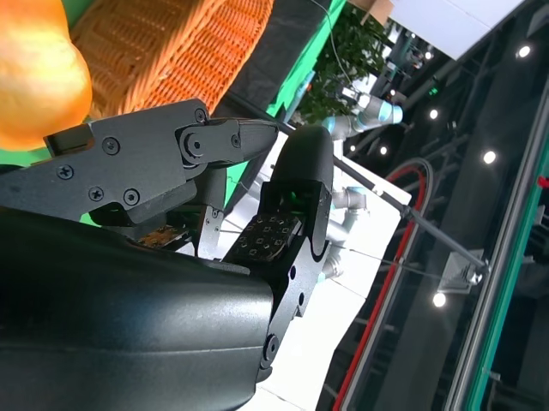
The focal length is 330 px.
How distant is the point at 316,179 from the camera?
0.499 feet

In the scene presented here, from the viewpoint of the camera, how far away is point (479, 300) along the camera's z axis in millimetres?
2556

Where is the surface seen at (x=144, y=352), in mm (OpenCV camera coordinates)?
(-27, 30, 67)

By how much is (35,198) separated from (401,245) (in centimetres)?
457.5

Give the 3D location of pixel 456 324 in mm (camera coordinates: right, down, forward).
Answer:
(1595, 1081, 2954)

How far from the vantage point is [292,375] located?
1933 mm

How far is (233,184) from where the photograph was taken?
1.078 meters

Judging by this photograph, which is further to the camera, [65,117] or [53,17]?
[65,117]

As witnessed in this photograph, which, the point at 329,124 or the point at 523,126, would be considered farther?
the point at 523,126

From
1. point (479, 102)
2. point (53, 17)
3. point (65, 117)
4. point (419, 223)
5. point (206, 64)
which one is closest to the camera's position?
point (53, 17)

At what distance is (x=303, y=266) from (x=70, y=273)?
91mm

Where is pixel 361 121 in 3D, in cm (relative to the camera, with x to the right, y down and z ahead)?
(35.6, -36.0, 143.1)

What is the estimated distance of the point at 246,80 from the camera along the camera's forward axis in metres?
0.950

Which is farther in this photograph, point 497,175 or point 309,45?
point 497,175

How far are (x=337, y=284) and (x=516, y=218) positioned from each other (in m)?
1.725

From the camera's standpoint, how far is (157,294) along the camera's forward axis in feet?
0.230

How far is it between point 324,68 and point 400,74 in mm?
3480

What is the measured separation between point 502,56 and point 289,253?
5.169 metres

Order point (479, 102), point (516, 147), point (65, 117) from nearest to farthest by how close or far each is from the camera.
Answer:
1. point (65, 117)
2. point (516, 147)
3. point (479, 102)

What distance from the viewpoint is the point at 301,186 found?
0.496 ft

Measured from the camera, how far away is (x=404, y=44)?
647.8 centimetres

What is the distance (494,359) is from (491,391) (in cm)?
23.4

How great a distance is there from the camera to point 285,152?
16.4cm
